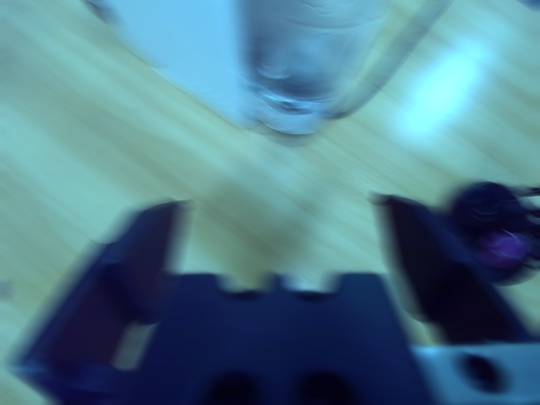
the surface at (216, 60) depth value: 19.6 cm
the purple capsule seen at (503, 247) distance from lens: 22.5 cm
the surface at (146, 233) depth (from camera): 8.5 cm
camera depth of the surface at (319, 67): 16.8 cm
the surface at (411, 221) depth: 9.4 cm
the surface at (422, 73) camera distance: 30.4 cm
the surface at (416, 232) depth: 9.0 cm
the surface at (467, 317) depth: 7.1 cm
